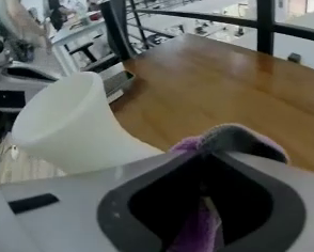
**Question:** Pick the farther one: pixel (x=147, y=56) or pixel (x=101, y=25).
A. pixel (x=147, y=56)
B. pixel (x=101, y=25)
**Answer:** B.

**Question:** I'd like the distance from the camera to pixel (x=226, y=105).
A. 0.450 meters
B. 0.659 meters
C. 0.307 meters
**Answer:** C.

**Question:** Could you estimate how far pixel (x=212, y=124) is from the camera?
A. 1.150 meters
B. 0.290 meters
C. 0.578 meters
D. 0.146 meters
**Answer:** B.

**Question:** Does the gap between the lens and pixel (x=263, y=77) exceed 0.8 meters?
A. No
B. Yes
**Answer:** A.

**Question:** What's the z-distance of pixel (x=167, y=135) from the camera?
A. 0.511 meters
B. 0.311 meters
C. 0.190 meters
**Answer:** B.

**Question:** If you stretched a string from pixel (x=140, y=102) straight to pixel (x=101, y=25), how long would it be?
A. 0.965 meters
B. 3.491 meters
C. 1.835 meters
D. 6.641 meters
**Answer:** C.

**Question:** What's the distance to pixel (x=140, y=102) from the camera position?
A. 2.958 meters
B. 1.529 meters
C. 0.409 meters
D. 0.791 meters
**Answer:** C.

